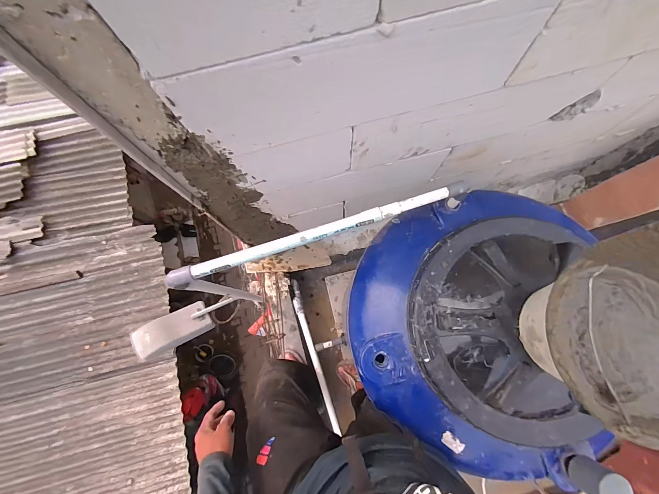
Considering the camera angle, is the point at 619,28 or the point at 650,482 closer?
the point at 619,28

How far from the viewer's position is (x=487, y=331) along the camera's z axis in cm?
52.4

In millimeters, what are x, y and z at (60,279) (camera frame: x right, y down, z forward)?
(-1947, 234, 2109)

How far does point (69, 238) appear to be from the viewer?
7.270 feet

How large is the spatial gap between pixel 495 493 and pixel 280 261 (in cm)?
111.1

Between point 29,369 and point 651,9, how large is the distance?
3.088 meters

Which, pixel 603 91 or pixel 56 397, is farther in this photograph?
pixel 56 397

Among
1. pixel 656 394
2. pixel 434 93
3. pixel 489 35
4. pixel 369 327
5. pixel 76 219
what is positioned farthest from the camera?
pixel 76 219

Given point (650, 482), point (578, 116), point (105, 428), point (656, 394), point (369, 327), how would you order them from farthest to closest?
point (105, 428), point (650, 482), point (578, 116), point (369, 327), point (656, 394)

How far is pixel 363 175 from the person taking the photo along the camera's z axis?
0.816m

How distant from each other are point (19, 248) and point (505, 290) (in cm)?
288.6

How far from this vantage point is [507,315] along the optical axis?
0.523 m

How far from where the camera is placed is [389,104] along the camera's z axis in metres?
0.567

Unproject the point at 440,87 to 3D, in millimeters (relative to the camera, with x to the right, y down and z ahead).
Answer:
(209, -301, 548)

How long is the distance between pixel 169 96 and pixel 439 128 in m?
0.560

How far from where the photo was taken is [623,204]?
105.2 cm

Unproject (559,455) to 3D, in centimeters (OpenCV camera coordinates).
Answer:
(44.1, 40.0, 55.9)

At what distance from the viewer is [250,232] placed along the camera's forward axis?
1.003 metres

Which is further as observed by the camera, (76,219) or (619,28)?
(76,219)

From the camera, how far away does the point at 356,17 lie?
37.6cm

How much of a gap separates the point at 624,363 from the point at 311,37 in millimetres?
616

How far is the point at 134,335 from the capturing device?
117.6cm

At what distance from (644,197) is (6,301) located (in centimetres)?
337.5
